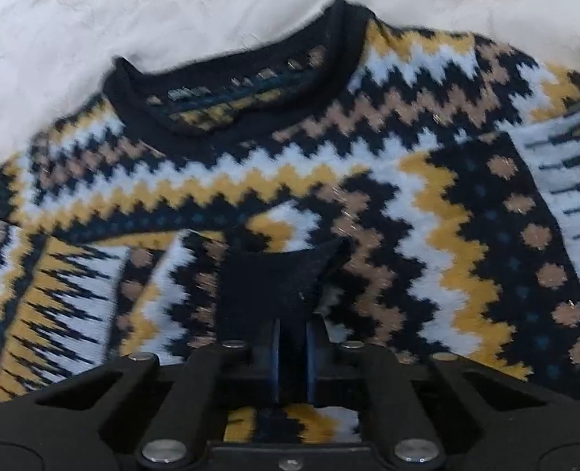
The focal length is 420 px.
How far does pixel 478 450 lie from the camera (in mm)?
54

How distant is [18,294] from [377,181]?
0.233 m

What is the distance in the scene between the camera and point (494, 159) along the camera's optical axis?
0.166m

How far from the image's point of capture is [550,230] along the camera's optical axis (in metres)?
0.149

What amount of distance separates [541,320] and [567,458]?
102 millimetres

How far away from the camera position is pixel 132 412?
74mm

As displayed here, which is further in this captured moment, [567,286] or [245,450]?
[567,286]

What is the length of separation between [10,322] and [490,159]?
29.1 centimetres

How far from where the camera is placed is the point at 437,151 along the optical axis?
0.175 metres

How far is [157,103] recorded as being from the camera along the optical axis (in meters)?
0.270

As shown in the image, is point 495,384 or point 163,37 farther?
point 163,37

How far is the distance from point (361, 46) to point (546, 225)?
0.418ft

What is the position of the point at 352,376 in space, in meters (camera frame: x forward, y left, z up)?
(0.091, -0.014, -0.032)

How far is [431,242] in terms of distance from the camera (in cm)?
16.4

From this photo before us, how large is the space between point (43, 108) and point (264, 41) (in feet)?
0.691

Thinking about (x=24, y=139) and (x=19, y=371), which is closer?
(x=19, y=371)

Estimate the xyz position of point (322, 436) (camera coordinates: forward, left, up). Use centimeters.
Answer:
(14.8, -1.2, -7.6)

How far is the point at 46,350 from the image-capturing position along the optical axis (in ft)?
0.706

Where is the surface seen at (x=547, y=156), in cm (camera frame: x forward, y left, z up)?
(16.0, -11.3, 3.4)

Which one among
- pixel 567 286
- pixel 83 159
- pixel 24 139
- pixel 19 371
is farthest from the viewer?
pixel 24 139

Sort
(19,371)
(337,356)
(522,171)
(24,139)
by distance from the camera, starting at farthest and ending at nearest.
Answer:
(24,139)
(19,371)
(522,171)
(337,356)

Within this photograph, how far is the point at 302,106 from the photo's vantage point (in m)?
0.226

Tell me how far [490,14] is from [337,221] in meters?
0.150
